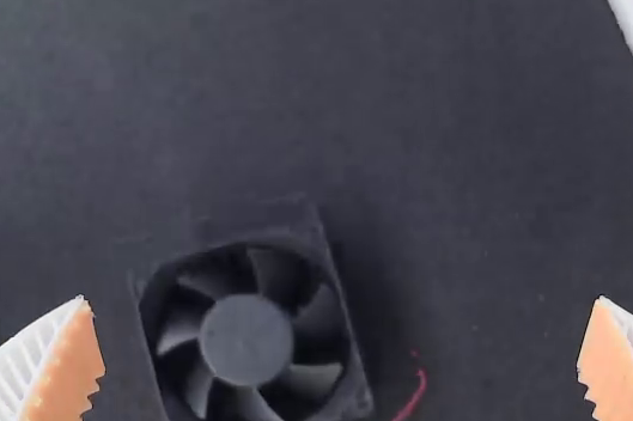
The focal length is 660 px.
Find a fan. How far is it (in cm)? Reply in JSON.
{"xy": [250, 347], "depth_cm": 28.8}
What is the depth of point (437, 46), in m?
0.346
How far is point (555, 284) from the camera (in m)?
0.316
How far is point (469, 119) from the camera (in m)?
0.336
